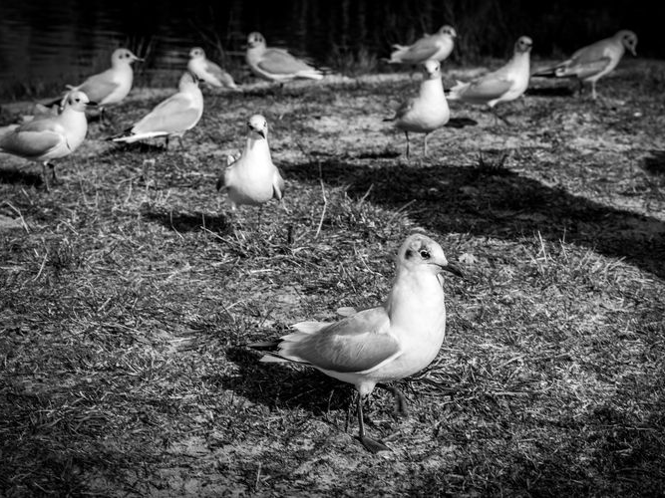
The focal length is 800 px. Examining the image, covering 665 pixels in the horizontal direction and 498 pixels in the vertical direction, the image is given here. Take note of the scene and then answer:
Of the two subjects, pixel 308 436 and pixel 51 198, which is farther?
pixel 51 198

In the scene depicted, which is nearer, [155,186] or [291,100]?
[155,186]

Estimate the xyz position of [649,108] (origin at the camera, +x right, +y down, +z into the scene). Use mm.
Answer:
(3593, -1599, 8949)

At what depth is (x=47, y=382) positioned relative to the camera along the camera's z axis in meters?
3.78

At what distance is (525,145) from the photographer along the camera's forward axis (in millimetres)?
7591

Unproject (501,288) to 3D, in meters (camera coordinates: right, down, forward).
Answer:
(1.04, 0.24, 4.85)

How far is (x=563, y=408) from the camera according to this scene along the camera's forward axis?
3.78m

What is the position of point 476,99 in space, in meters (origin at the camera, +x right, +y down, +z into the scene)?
(1.52, -1.59, 8.40)

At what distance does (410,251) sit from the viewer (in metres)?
3.50

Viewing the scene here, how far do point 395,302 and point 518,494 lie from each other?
0.94m

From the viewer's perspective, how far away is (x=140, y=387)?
378 cm

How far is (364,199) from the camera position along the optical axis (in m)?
5.84

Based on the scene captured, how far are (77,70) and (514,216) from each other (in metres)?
8.72

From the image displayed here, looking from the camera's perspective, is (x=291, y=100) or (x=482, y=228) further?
(x=291, y=100)

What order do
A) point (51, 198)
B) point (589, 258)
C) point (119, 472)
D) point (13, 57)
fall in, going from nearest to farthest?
point (119, 472)
point (589, 258)
point (51, 198)
point (13, 57)

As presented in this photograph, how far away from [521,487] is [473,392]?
2.14ft

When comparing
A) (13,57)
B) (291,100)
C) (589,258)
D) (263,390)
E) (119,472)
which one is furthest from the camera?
(13,57)

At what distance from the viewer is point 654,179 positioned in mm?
6711

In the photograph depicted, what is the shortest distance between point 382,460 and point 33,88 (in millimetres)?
8981

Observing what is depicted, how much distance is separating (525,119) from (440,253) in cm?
553

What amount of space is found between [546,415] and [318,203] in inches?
111

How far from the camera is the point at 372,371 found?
3.42 meters

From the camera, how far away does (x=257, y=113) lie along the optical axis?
8.55 metres
